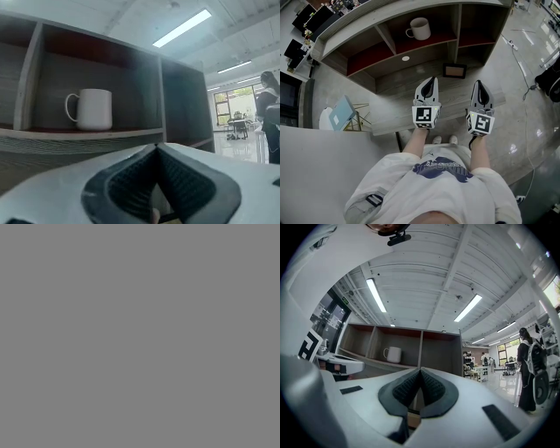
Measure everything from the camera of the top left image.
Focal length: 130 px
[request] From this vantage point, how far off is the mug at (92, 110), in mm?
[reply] 287 millimeters.
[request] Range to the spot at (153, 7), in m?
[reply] 1.751 meters.
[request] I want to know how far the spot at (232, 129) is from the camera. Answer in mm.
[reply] 4096 millimeters.
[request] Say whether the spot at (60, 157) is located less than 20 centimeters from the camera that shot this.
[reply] Nope.
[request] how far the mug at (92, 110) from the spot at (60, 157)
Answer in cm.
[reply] 16.4 centimeters.
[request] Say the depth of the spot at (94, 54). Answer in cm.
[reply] 33.5 centimeters.
